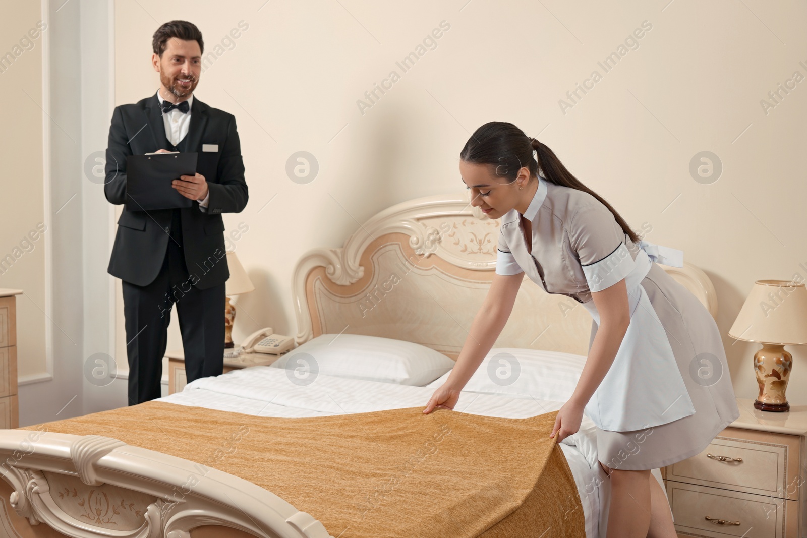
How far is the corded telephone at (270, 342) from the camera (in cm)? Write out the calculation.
Opposite edges: (243, 341), (294, 345)
Actual span across the line of sight ≈ 24.9 cm
Apparent span = sqrt((294 - 243)^2 + (345 - 341)^2) = 51 px
Focal length ≈ 670 px
Distance from the camera = focal length * actual span / apparent span = 670 * 24.9 / 51 = 327.1 cm
